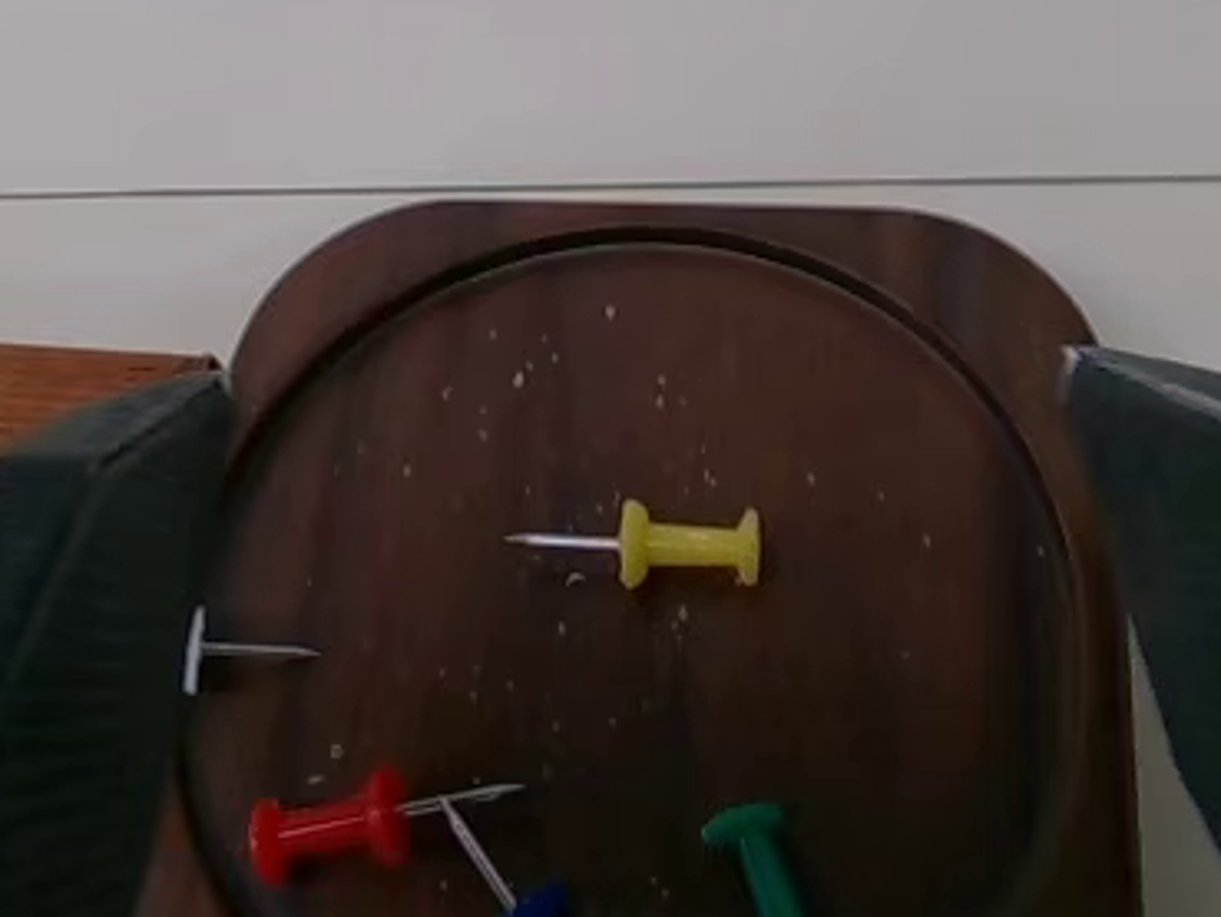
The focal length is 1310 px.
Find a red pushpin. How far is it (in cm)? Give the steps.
Pixel: (368, 822)
Edges: (249, 855), (501, 785)
Size in the image = sqrt((501 - 249)^2 + (855 - 785)^2) = 262 px
True size ≈ 2.5 cm
Depth = focal length * true size / size in the image = 1310 * 2.5 / 262 = 12.5 cm
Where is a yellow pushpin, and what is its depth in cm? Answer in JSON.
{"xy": [643, 541], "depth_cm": 13.8}
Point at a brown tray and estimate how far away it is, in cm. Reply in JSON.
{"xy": [464, 375], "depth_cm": 15.5}
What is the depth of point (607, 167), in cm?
17.9
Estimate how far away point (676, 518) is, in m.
0.14
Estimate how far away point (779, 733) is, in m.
0.13
